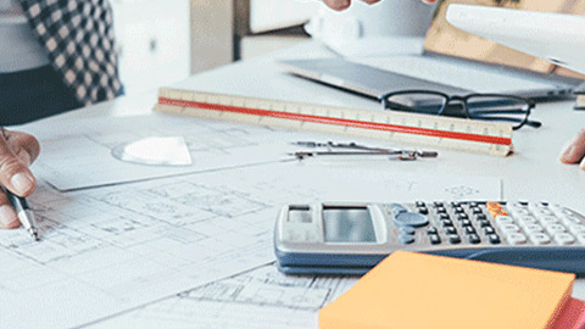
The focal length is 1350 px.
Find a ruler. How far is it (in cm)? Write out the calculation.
Location: (343, 121)
Edges: (157, 101), (511, 140)
Span in the image = sqrt((511 - 157)**2 + (140 - 101)**2) = 356 px
Real span ~ 22.4 cm
Depth = focal length * real span / span in the image = 1350 * 22.4 / 356 = 84.9 cm
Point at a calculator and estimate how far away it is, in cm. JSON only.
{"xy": [436, 235], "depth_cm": 60.0}
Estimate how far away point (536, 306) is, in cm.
52.4
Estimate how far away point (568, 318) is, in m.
0.54
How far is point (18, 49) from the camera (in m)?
1.03
